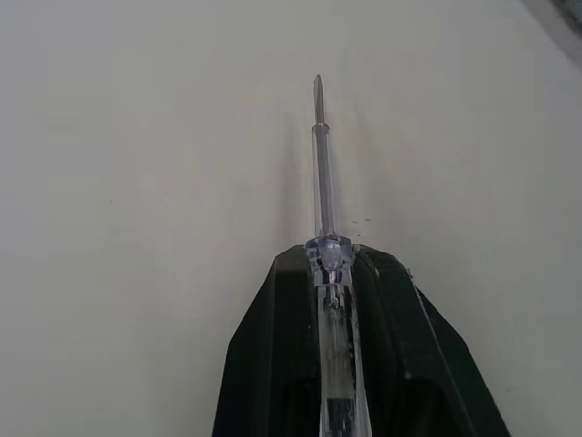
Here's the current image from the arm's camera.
Distance of the surface at (167, 204) from the lens?
A. 259 mm
B. 128 mm

B. 128 mm

Please report the distance between the lens and the screwdriver @ (321, 172).
A. 63 mm
B. 266 mm
C. 129 mm

C. 129 mm

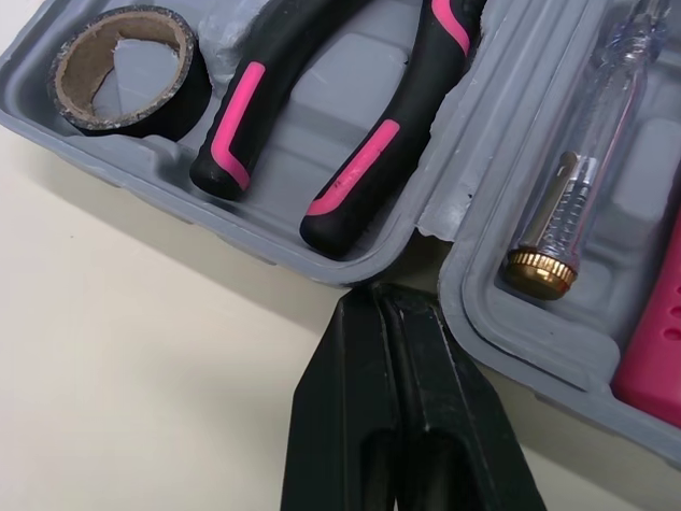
Distance of the surface at (655, 442) from the lens?
A. 64 mm
B. 310 mm
C. 680 mm
D. 141 mm

A. 64 mm

Please report the distance between the lens and the surface at (247, 454).
A. 95 mm
B. 152 mm

A. 95 mm

